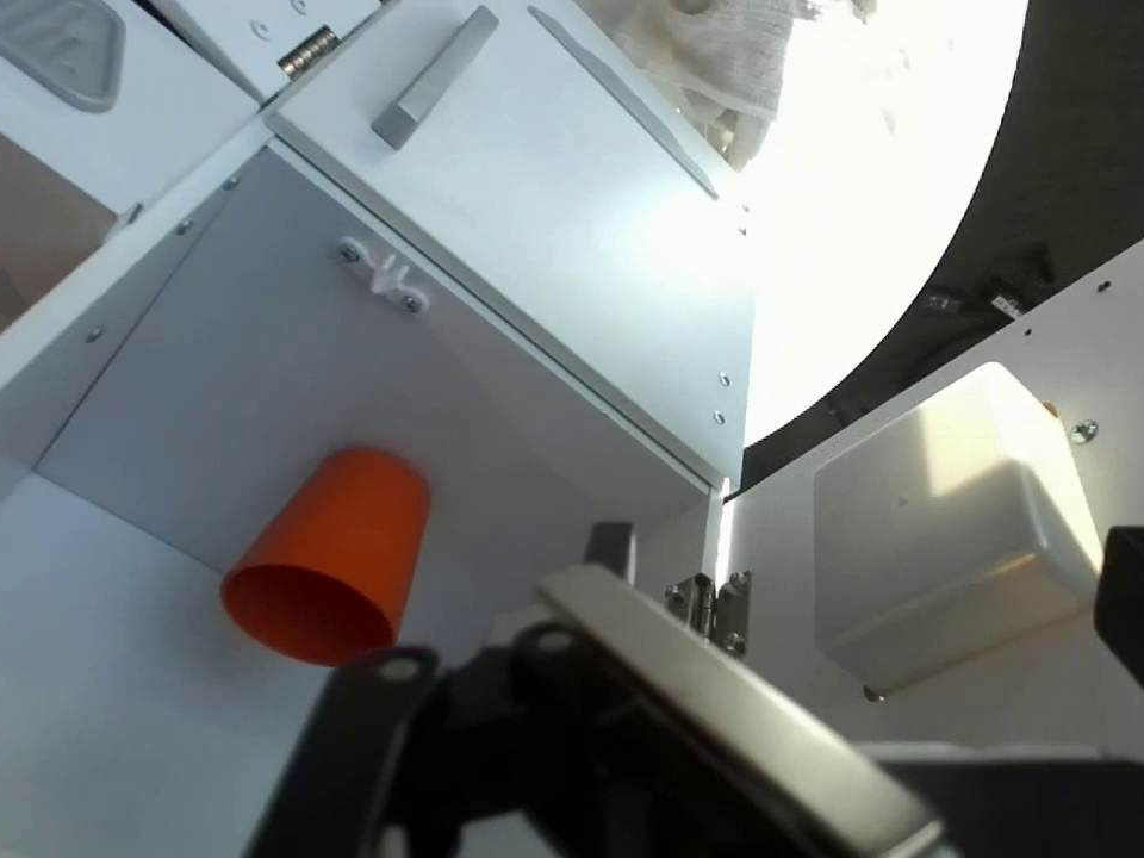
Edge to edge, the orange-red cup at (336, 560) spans 7.2 centimetres.
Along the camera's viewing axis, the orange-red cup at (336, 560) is 37.1 centimetres out.
